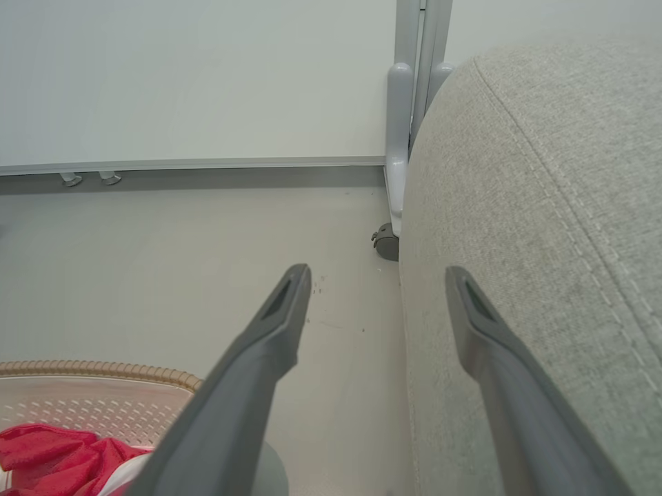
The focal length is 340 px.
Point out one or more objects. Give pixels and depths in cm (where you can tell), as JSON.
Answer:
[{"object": "seat", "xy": [613, 207], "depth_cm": 11.0}, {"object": "castered post", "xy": [399, 172]}]

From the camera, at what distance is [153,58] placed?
52.5cm

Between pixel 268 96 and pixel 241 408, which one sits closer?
pixel 241 408

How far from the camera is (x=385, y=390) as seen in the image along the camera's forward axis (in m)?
0.395

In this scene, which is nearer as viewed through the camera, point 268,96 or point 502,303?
point 502,303

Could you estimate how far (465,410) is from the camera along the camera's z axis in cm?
13.6

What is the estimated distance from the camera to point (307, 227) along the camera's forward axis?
1.988 feet

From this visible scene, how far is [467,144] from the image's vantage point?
7.75 inches

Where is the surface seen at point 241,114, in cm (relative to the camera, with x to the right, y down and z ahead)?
(-14.9, -22.4, 58.0)

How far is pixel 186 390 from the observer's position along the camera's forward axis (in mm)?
271

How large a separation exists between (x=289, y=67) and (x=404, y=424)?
0.519 meters

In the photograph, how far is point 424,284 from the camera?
0.679 ft

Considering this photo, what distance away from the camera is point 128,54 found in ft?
1.714

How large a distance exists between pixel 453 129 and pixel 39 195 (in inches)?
33.91

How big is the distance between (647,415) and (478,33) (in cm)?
54.7

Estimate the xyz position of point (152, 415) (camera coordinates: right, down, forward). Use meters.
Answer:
(-0.161, 0.152, 0.317)

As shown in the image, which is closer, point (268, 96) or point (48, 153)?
point (268, 96)
